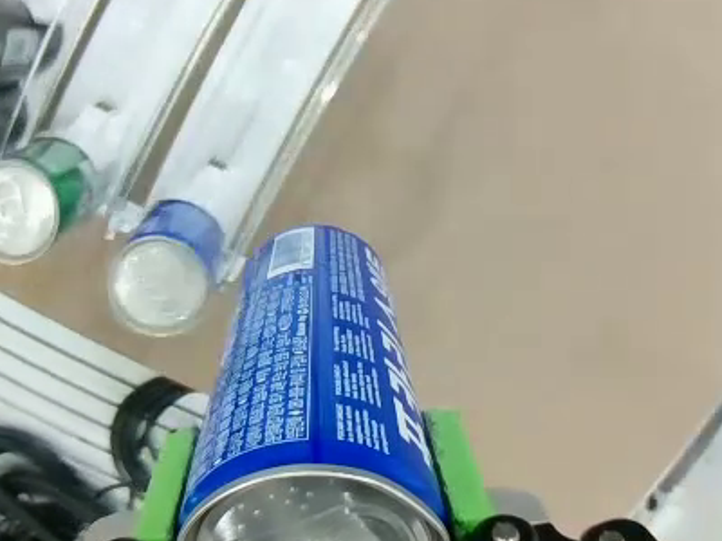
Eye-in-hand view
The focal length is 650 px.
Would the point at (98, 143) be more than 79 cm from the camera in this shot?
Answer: No.
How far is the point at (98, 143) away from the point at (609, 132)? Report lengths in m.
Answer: Roughly 0.354 m.
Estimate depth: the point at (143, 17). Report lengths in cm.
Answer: Roughly 38.2 cm.
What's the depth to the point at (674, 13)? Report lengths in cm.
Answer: Roughly 43.2 cm.
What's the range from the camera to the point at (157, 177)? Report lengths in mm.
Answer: Roughly 419 mm.
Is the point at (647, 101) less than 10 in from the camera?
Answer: No.
